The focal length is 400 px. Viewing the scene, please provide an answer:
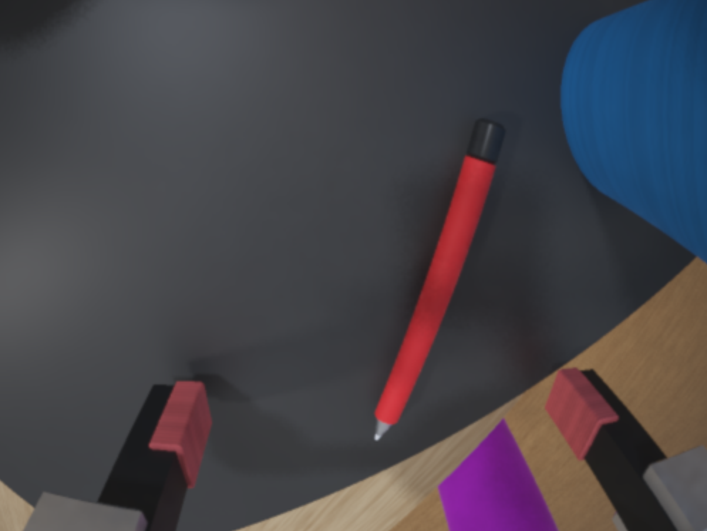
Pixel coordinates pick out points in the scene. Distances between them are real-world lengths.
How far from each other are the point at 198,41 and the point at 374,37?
0.040 m

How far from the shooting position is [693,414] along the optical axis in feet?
4.330

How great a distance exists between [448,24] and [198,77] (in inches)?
2.30

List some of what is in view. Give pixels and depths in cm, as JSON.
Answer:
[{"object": "pen", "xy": [443, 269], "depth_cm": 9.4}]

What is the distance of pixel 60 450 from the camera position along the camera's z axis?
0.117 m

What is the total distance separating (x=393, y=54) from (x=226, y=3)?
0.129ft

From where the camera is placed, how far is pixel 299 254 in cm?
9.7

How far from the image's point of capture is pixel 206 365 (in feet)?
0.348

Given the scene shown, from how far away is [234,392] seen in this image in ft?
0.363

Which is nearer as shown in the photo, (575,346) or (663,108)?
(663,108)

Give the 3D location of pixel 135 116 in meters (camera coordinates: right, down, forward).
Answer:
(-0.050, -0.037, 0.079)

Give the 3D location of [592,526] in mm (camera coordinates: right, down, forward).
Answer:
(1370, 1383, 1577)

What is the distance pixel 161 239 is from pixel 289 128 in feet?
0.138

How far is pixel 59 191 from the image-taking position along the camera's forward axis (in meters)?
0.083

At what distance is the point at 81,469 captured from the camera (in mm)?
121

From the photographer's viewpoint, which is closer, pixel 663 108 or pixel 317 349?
pixel 663 108

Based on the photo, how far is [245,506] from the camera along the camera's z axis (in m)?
0.133
